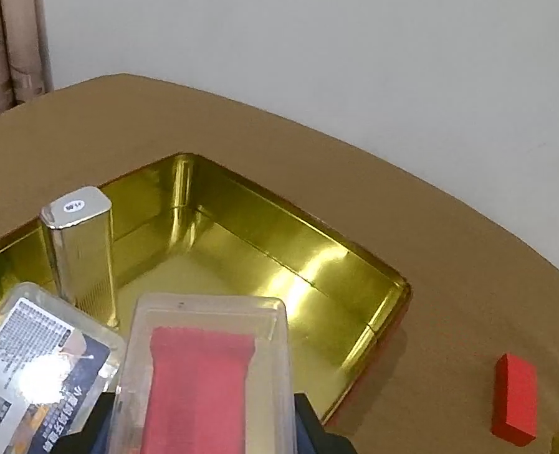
**What is the distance between the point at column 450, row 146 and the gold tin at pixel column 358, row 267, measured point to point? Roughly is fine. Tell me briefly.**
About 266mm, straight-line.

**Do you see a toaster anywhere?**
no

**Please tell me the depth of the point at column 497, row 201 as seen from the camera. Roughly is fine. Tell me briefly.**
Looks like 401mm.

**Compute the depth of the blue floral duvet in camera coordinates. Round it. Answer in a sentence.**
I can't tell, because I don't see any blue floral duvet.

**What's the range from the camera to the point at column 490, row 73? Roughly is fine. Tell me briefly.**
345mm.

**In this picture, how far from the camera is the red block at pixel column 515, row 398? Roughly is fine. Tell me briefly.**
Depth: 206mm.

**The upright silver case at pixel column 81, row 248 and the point at column 71, row 259: distance? Roughly is fine. Answer in a sentence.**
It's about 7mm.

